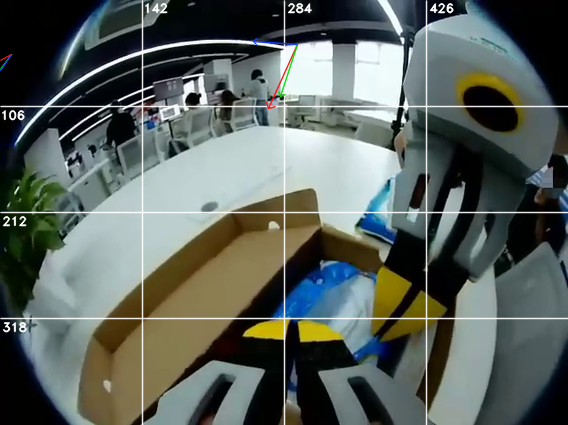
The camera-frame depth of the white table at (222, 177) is 18.7in.
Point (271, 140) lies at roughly 28.5in from the camera.
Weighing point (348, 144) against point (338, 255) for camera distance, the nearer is point (338, 255).
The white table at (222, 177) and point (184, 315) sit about 16.2in from each other.
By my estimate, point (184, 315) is 5.7in from the camera.
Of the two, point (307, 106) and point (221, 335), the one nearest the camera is point (221, 335).
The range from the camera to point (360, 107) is 138.4in.
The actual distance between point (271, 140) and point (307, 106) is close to 157.8in.
